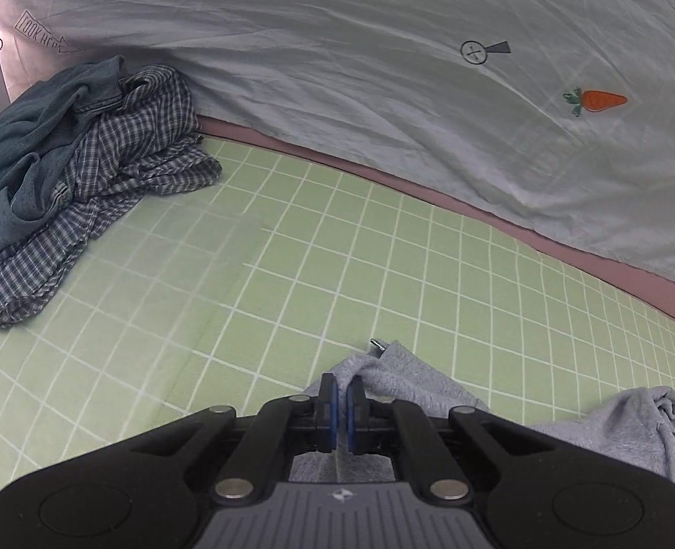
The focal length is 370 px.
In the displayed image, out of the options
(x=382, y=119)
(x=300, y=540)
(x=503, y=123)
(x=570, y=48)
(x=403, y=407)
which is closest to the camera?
(x=300, y=540)

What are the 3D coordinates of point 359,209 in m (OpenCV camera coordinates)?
(0.024, -0.070, 0.392)

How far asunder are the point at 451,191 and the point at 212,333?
0.310m

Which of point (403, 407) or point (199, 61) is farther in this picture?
point (199, 61)

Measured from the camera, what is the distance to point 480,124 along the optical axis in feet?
1.184

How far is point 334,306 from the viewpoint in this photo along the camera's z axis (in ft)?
1.016

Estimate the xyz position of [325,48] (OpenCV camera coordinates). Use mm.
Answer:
(-14, -252, 352)

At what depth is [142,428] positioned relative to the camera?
21.4 cm

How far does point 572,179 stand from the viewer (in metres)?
0.359

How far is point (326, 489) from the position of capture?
0.058 meters

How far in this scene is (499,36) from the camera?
0.915 feet

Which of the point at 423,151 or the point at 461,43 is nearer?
the point at 461,43

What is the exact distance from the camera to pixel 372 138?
1.339 feet

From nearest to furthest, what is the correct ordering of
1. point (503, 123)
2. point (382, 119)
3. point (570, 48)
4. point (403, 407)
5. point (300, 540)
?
1. point (300, 540)
2. point (403, 407)
3. point (570, 48)
4. point (503, 123)
5. point (382, 119)

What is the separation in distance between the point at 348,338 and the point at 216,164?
0.234 meters

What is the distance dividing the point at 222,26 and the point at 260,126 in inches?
5.48

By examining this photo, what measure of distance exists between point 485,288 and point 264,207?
0.243 metres

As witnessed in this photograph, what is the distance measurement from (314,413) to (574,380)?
33.4cm

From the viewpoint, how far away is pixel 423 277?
35.0cm

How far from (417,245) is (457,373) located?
0.474 feet

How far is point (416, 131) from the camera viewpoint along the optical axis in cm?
39.3

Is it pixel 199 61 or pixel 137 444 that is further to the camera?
pixel 199 61

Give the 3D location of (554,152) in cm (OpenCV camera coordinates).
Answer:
(24.3, -14.1, 34.3)
